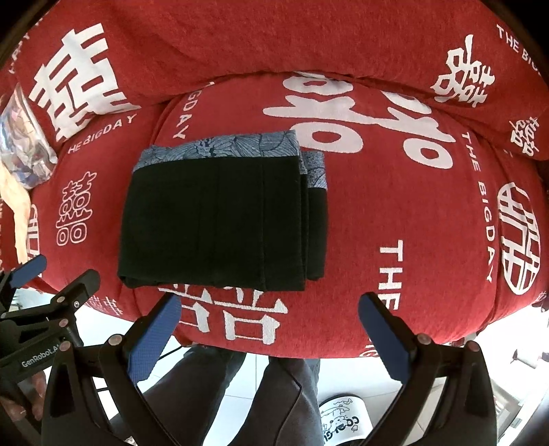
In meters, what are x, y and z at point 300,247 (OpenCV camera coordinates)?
(0.033, 0.016, 0.227)

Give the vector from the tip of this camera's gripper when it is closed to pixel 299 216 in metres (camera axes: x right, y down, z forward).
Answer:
(0.032, -0.055, 0.105)

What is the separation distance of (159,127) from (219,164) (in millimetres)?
265

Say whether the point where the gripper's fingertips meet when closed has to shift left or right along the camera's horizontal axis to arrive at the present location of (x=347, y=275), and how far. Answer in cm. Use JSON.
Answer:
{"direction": "right", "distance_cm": 11.0}

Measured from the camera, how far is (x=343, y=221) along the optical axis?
0.286 metres

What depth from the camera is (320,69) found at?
11.97 inches

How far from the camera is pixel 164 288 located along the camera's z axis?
1.040 feet

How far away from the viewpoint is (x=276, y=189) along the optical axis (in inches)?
9.46

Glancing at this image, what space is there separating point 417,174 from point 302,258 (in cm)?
25.3

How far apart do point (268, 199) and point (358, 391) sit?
3.324 ft

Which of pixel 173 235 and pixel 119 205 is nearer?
pixel 173 235

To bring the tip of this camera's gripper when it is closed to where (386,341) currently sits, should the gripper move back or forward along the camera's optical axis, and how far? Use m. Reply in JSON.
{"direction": "back", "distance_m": 0.056}

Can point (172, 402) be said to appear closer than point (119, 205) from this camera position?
Yes

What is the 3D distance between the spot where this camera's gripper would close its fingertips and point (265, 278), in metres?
0.094

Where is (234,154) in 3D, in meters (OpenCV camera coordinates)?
(-0.044, -0.099, 0.251)

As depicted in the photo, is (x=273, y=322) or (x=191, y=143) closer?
(x=191, y=143)

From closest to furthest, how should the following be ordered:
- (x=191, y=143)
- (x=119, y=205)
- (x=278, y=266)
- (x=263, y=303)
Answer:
1. (x=278, y=266)
2. (x=191, y=143)
3. (x=263, y=303)
4. (x=119, y=205)

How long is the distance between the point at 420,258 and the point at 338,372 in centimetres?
73.8

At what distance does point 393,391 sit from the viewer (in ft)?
2.288

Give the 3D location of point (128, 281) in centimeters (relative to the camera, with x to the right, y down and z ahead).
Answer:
(-22.0, 7.5, 27.1)

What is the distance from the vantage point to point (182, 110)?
0.368 m

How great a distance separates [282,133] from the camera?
0.804 ft

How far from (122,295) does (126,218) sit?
0.191 meters

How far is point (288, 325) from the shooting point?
294mm

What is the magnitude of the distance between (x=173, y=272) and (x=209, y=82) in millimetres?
396

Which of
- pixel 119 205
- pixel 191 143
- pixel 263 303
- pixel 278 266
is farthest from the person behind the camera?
pixel 119 205

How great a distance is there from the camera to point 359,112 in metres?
0.308
